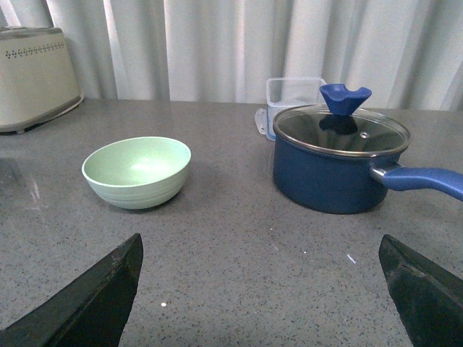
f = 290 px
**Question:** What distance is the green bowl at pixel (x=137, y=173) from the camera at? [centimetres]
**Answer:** 42.9 centimeters

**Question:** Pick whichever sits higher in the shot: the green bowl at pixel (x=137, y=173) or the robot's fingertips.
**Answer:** The green bowl at pixel (x=137, y=173)

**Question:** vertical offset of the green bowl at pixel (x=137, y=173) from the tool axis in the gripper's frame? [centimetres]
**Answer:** Down by 14.0 centimeters

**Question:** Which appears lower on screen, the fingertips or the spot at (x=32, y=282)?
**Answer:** The spot at (x=32, y=282)

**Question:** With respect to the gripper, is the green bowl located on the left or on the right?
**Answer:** Left

